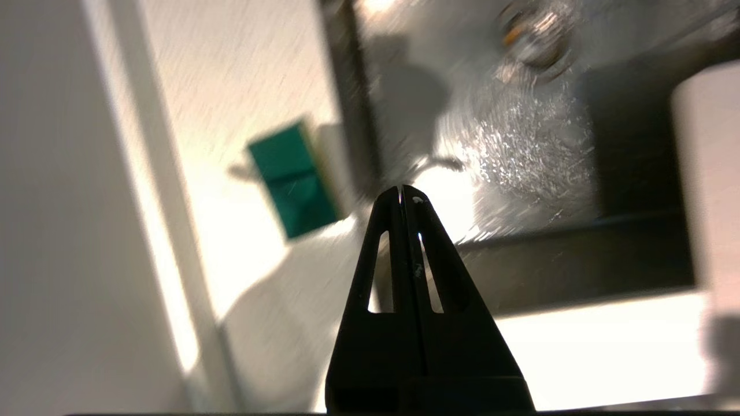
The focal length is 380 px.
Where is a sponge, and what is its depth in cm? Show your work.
Location: (281, 153)
Edge pixels: (274, 133), (316, 228)
Apparent size = √((316 − 274)² + (228 − 133)²) = 104 px
True size ≈ 9.2 cm
Distance = focal length × true size ÷ apparent size = 380 × 9.2 ÷ 104 = 33.6 cm
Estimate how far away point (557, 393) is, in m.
0.36
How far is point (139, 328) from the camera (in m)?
0.31
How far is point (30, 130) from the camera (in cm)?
25.1
